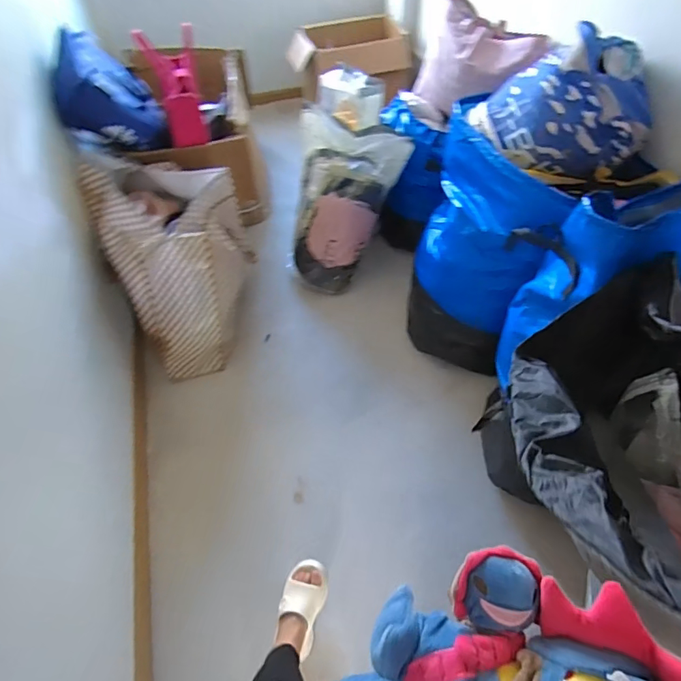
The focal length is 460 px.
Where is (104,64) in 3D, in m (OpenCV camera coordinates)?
(-0.802, -0.939, 1.548)

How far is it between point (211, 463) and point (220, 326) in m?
0.47

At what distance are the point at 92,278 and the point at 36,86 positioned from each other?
551mm

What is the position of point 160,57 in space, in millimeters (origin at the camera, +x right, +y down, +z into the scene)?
(-625, -980, 1578)

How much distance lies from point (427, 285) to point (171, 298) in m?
0.84

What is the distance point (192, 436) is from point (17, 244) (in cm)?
78.0

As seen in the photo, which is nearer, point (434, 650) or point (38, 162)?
point (434, 650)

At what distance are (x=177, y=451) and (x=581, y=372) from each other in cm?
124.7

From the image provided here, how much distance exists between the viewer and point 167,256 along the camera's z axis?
1373mm

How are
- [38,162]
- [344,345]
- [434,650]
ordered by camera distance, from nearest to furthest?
[434,650], [38,162], [344,345]

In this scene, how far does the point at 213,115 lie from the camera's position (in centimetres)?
181.3

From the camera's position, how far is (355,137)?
1.65m

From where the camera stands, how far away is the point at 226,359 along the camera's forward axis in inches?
68.78

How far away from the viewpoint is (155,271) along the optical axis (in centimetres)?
137.7

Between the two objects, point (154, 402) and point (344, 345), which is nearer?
point (154, 402)

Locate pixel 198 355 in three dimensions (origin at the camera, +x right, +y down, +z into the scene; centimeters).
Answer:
(-50.6, 5.2, 162.3)

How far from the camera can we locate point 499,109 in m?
1.23

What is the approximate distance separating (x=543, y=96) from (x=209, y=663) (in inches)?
66.98

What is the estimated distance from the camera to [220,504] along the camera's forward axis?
1.45 meters

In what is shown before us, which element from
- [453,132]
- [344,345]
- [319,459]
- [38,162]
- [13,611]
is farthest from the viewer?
[344,345]

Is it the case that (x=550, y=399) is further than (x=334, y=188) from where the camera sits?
No

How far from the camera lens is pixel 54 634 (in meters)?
0.94

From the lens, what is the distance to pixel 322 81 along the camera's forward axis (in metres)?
1.76
